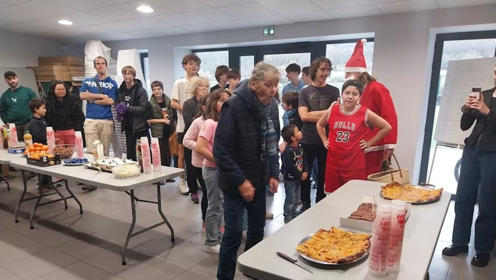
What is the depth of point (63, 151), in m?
2.898
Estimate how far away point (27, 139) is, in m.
3.104
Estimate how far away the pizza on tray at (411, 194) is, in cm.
162.6
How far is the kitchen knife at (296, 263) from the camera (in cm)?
105.4
